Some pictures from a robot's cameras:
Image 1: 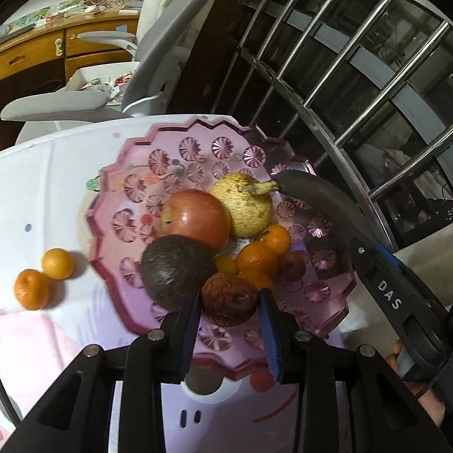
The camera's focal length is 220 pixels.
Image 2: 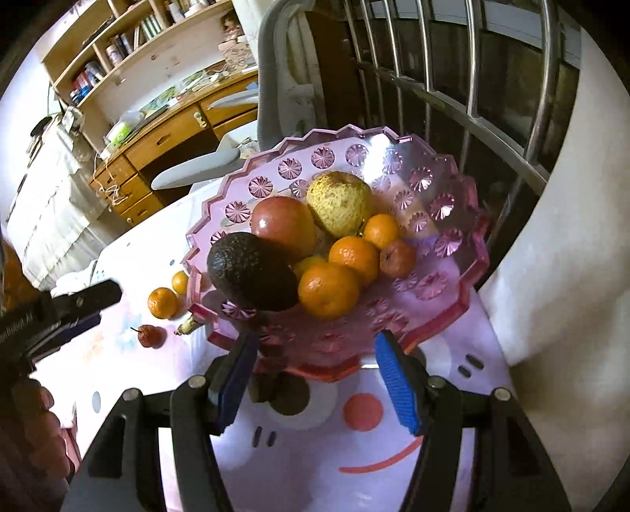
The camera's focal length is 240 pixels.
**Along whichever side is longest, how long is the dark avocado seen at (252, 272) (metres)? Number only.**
0.077

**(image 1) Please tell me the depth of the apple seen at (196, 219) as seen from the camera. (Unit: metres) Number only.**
0.177

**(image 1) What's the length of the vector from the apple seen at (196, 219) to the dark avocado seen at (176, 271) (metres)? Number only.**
0.054

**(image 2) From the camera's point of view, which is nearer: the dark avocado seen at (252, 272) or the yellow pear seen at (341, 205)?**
dark avocado

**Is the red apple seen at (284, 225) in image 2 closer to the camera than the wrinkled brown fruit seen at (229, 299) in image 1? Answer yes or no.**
No.

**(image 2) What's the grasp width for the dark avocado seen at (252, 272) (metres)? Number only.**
0.053

